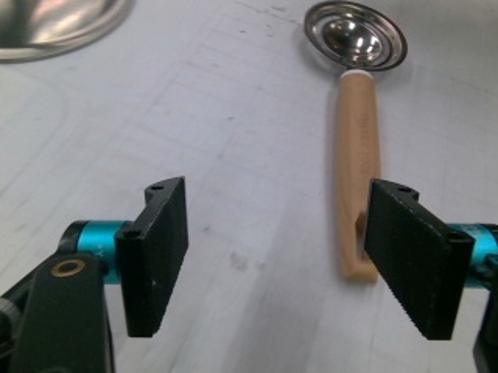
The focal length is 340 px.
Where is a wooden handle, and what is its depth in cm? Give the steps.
Position in the image: (357, 142)
Edges: (335, 176), (378, 176)
Apparent size = 378 - 335 = 43 px
Actual size ≈ 2.1 cm
Distance = focal length * actual size / apparent size = 340 * 2.1 / 43 = 16.6 cm
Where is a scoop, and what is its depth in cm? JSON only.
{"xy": [357, 38], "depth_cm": 23.0}
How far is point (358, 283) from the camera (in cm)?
15.2
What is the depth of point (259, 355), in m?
0.131
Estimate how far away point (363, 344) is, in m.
0.139
